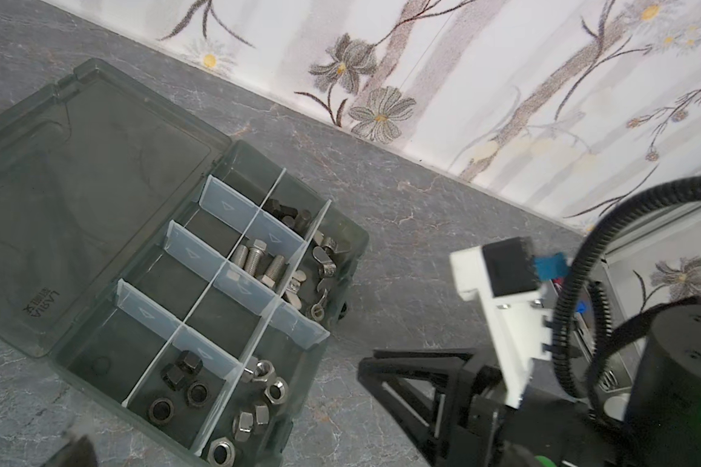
Looking at this photo, which side of the hinged lid holds the nut @ (227, 449), right or left?
a) left
b) right
-> b
If you stood opposite the camera facing the lens, which side is the nut @ (227, 449) on, right or left?
a) right
b) left
-> a
Seen from the wrist camera, if the gripper carried a box over to the hinged lid, which way would the gripper move, right or left?
a) left
b) right
-> a
